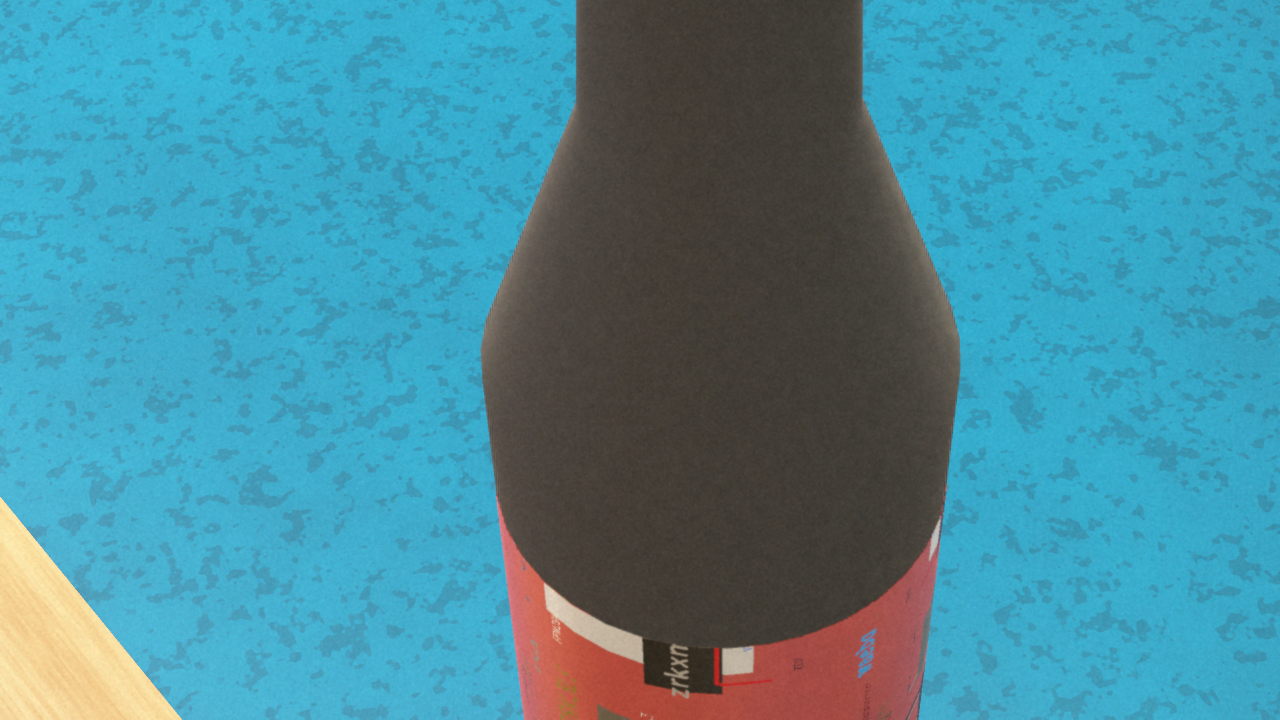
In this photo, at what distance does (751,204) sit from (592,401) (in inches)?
1.27

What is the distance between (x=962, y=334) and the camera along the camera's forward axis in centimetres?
45.7

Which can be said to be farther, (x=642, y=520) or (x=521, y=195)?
(x=521, y=195)

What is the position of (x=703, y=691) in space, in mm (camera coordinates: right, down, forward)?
(8, 42, 274)

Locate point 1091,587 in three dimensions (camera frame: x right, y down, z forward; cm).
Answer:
(8.6, 4.3, 41.2)

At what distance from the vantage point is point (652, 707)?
279mm

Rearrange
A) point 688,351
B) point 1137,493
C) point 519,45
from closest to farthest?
point 688,351 → point 1137,493 → point 519,45

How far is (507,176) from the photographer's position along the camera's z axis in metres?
0.494

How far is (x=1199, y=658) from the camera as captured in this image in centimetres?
40.0

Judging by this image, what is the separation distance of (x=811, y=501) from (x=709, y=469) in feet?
0.043

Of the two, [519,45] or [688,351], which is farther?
[519,45]

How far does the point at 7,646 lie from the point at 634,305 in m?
0.217

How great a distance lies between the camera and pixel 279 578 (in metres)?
0.419

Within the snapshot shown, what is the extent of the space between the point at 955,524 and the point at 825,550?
0.563 ft

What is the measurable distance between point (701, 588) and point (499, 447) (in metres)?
0.031

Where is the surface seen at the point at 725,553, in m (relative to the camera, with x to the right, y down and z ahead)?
(0.010, 0.023, 0.252)

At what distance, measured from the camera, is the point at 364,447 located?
1.445 feet

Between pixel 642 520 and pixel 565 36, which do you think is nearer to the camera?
pixel 642 520

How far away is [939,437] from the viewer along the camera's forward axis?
0.261 m

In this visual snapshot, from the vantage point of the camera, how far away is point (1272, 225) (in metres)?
0.476

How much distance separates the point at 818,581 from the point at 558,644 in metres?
0.040

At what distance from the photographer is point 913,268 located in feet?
0.825

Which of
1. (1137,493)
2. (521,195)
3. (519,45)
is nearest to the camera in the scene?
(1137,493)
